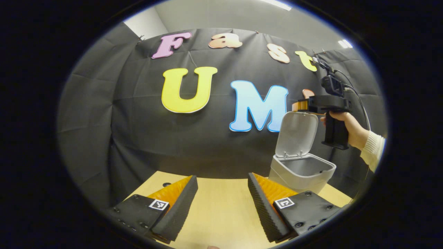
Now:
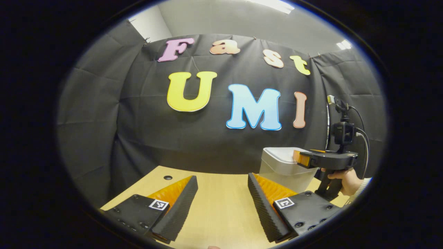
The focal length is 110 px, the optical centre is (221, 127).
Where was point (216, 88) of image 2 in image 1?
[216, 85]
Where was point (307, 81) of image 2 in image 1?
[314, 78]
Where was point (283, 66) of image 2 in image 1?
[290, 62]
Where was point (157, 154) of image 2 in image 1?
[155, 160]
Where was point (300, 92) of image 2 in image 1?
[309, 90]
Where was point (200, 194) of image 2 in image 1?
[202, 205]
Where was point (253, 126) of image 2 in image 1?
[260, 127]
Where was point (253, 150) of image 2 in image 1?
[259, 155]
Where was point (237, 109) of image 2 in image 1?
[242, 109]
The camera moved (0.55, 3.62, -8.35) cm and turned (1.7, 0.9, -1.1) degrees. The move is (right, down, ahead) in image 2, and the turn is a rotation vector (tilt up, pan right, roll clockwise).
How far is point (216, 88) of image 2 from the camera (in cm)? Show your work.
Match in image 1: (216, 85)
Lens distortion: too large to triangulate
Depth ≈ 69.1 cm
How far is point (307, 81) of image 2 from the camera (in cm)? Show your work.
Match in image 1: (314, 78)
Lens distortion: too large to triangulate
Depth ≈ 75.0 cm
